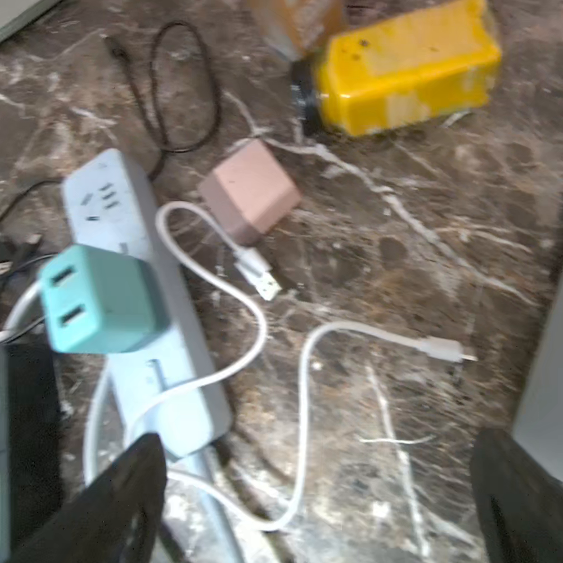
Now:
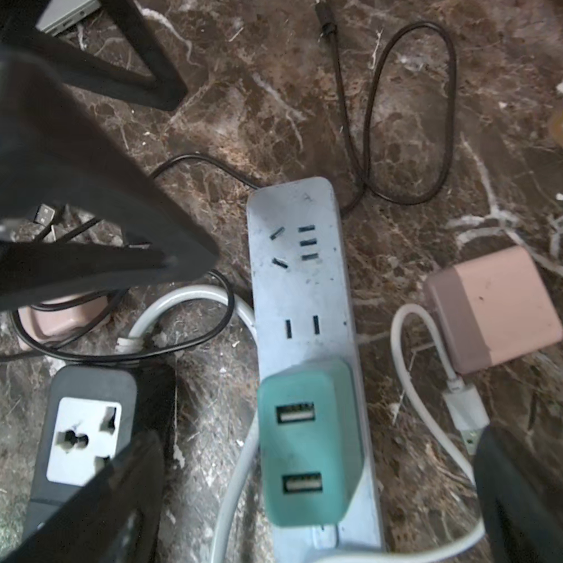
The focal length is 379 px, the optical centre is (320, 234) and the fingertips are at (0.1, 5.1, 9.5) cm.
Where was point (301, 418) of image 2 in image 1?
[68, 277]
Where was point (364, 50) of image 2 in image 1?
[147, 59]
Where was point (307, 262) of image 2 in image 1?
[111, 210]
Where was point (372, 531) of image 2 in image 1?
[187, 369]
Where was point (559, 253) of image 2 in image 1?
[302, 139]
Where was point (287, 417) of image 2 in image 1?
[60, 281]
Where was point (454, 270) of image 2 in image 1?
[214, 172]
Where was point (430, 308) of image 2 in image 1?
[201, 204]
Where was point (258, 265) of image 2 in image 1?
[78, 227]
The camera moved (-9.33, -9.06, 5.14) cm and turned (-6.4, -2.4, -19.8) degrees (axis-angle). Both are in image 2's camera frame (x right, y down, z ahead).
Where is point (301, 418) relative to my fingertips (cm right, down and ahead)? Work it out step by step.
Match in image 1: (68, 277)
Lens distortion: small
With the camera's turn undone = (68, 277) rotated by (6.4, 2.4, 19.8) degrees = (96, 151)
Disparity in y = 151 - 418 = -267 px
Pixels from centre = 151 - 234 = -83 px
Depth = (focal length * move down - pixels from centre * move ahead) / disparity = (379 * (-9.06) - (-83) * 5.14) / (-267) = (-3433.74 - (-426.62)) / (-267) = -3007.12 / (-267) = 11.3 cm
Right of the camera: about -0.6 cm
Down from the camera: about 5.1 cm
From the fingertips = (right, down, depth) - fingertips = (-0.6, 5.1, 11.3) - (0.1, 5.1, 9.5) = (-0.7, 0.0, 1.8) cm
Between the fingers? maybe
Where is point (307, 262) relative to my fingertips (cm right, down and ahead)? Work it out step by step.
Match in image 1: (111, 210)
Lens distortion: small
With the camera's turn undone = (111, 210) rotated by (6.4, 2.4, 19.8) degrees = (154, 101)
Disparity in y = 101 - 262 = -161 px
Pixels from centre = 101 - 234 = -133 px
Depth = (focal length * move down - pixels from centre * move ahead) / disparity = (379 * (-9.06) - (-133) * 5.14) / (-161) = (-3433.74 - (-683.62)) / (-161) = -2750.12 / (-161) = 17.1 cm
Right of the camera = (x - centre x) * depth / focal length = (307 - 320) * 17.1 / 379 = -0.6 cm
Down from the camera = (y - centre y) * depth / focal length = (262 - 234) * 17.1 / 379 = 1.3 cm
From the fingertips = (right, down, depth) - fingertips = (-0.6, 1.3, 17.1) - (0.1, 5.1, 9.5) = (-0.7, -3.8, 7.6) cm
Between the fingers? no
